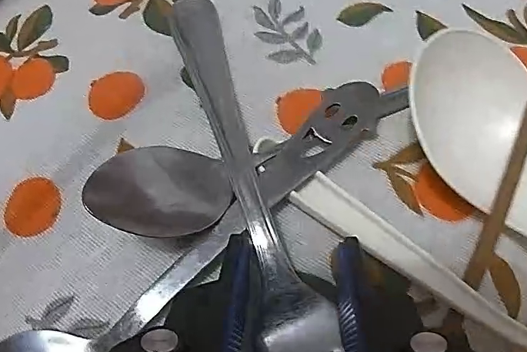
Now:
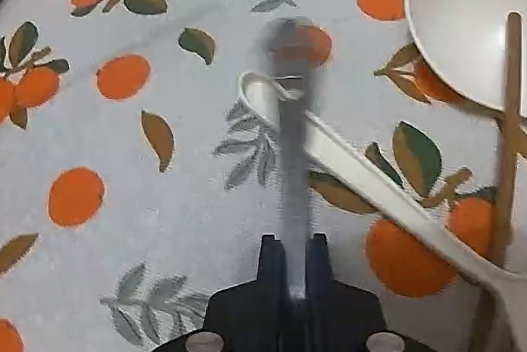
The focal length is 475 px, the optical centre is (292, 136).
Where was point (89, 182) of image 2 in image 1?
[49, 197]
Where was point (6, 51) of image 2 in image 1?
[17, 31]
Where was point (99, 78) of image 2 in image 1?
[92, 89]
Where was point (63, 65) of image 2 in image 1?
[63, 64]
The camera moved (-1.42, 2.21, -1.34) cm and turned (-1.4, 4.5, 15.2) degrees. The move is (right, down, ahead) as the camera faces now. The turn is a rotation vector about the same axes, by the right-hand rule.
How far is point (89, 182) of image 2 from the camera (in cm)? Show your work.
Match in image 1: (49, 197)
Lens distortion: too large to triangulate
Depth ≈ 14.4 cm
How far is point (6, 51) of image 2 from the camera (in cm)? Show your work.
Match in image 1: (17, 31)
Lens distortion: too large to triangulate
Depth ≈ 17.7 cm
